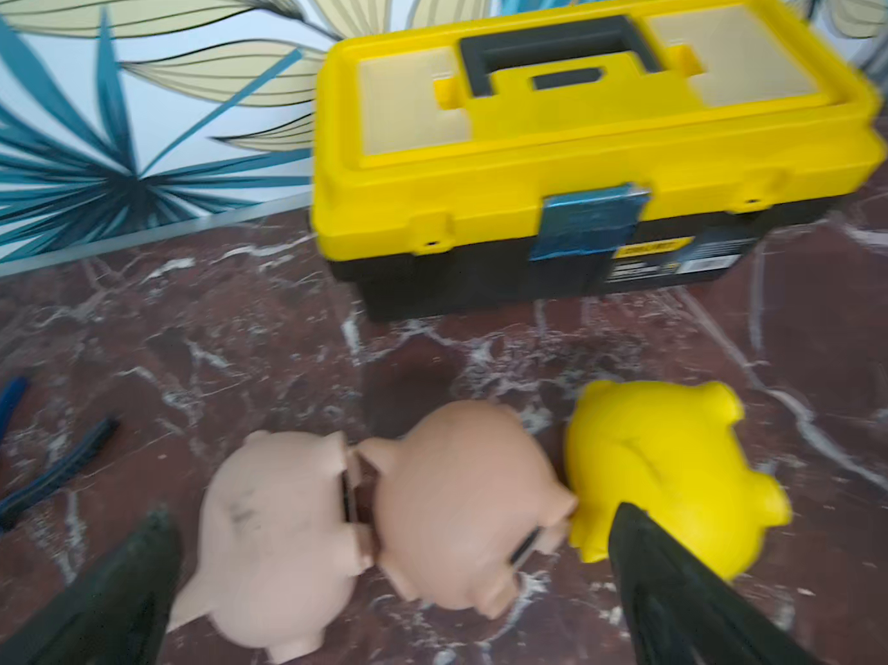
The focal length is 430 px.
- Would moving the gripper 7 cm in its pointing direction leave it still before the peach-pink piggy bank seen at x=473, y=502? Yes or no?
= yes
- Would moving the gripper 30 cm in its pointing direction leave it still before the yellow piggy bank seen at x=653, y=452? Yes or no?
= no
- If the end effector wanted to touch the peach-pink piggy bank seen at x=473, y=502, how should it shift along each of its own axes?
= right by 4.5 cm, down by 12.3 cm, forward by 9.8 cm
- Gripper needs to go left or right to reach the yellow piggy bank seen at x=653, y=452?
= right
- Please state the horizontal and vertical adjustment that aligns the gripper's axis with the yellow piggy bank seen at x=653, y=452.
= right by 15.1 cm, down by 10.9 cm
